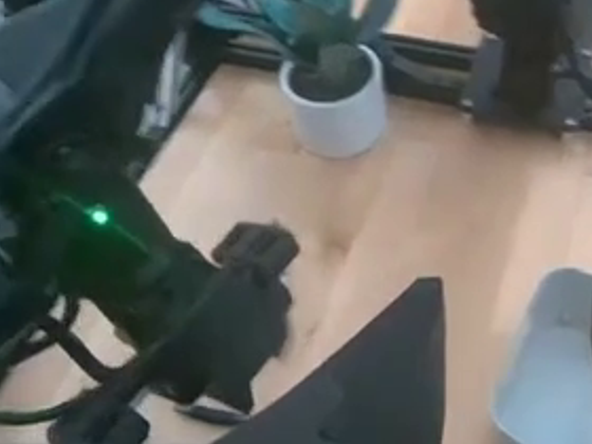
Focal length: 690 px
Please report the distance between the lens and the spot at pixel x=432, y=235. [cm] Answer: 62.9 centimeters
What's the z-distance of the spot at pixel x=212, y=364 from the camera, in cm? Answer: 39.4 centimeters
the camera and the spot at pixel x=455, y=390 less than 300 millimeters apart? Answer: no
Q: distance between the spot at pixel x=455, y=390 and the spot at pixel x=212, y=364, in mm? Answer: 231 millimeters
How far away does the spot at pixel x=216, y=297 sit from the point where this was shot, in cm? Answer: 38.7 centimeters
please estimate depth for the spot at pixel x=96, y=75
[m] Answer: 0.328 meters
